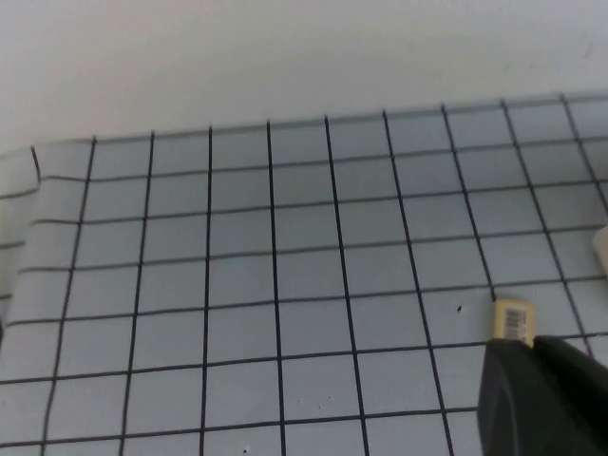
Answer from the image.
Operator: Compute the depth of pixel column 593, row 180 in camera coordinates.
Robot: 44 centimeters.
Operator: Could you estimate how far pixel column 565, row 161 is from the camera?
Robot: 45 centimeters.
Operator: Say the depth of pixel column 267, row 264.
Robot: 42 centimeters.
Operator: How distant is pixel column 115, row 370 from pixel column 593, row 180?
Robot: 37 centimeters.
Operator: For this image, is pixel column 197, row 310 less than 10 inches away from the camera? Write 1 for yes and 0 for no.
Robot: 0
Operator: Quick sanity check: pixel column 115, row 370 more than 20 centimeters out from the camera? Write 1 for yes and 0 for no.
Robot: 1
